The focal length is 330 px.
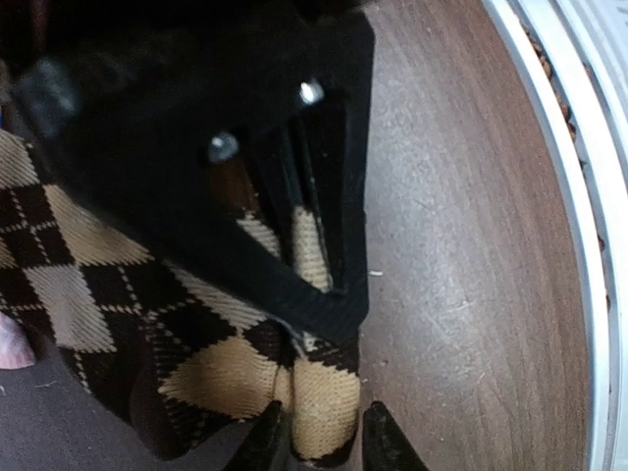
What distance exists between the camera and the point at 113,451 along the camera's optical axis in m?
0.108

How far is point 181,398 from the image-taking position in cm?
8.8

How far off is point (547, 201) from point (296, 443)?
0.125m

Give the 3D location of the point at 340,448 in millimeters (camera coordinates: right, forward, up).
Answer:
(5, 85, -60)

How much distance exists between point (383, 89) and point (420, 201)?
4.3cm

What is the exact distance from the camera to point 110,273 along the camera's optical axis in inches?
3.92

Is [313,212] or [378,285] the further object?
[378,285]

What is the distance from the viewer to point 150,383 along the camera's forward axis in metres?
0.087

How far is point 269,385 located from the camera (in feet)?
0.329

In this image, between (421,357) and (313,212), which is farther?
(421,357)

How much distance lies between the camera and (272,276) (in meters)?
0.060

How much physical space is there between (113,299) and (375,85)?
0.398 feet

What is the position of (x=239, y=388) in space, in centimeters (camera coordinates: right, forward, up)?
(-2.6, 9.7, -4.6)

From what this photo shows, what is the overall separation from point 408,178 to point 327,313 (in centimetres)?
5.7

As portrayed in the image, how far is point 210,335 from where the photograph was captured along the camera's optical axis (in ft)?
0.326

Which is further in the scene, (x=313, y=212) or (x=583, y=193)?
(x=583, y=193)

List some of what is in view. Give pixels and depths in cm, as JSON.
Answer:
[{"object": "brown-tan-black argyle sock", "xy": [197, 372], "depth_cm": 9.3}]

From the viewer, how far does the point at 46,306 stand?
97mm
